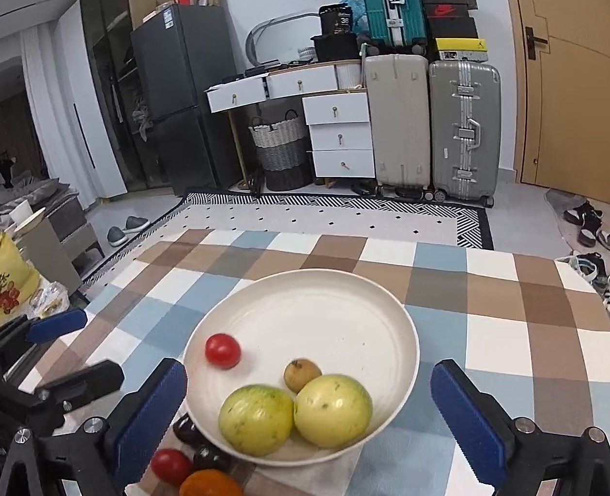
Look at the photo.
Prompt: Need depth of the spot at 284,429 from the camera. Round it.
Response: 7in

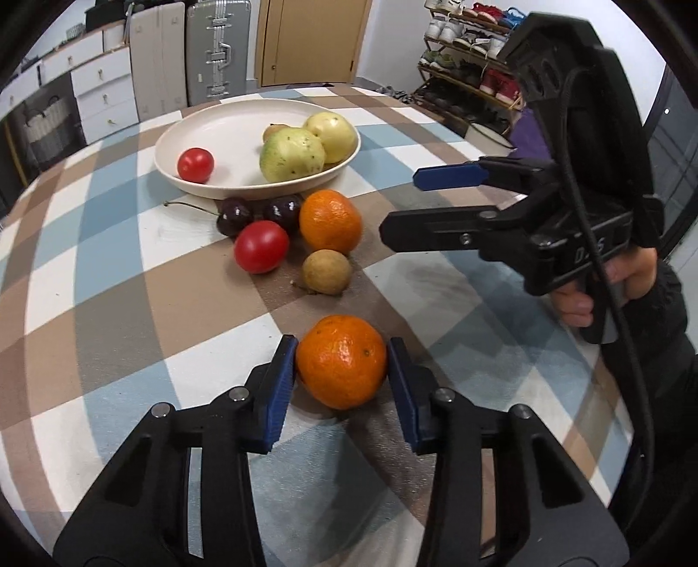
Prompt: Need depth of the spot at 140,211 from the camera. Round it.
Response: 8in

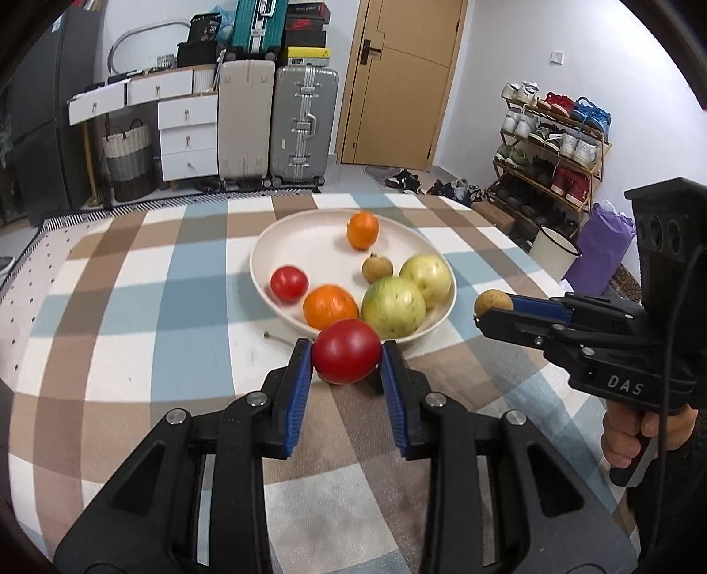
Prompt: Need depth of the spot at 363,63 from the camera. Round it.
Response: 71in

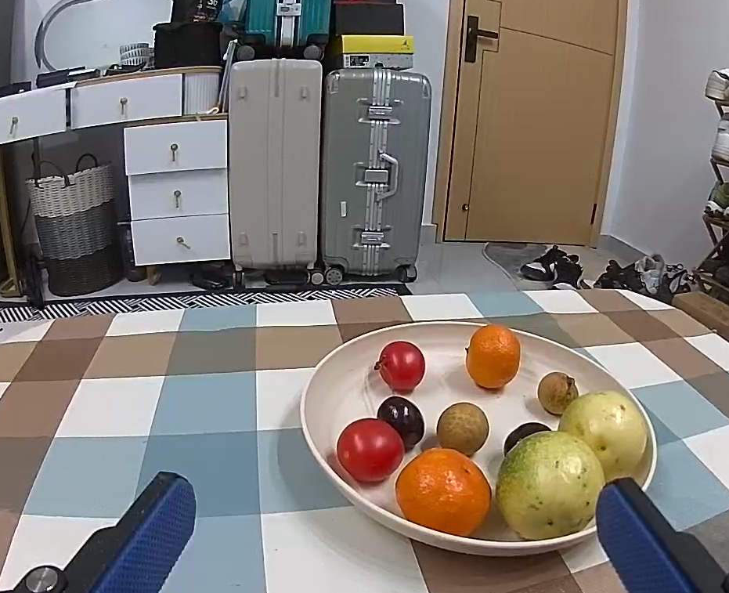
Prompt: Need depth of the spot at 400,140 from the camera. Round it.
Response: 68in

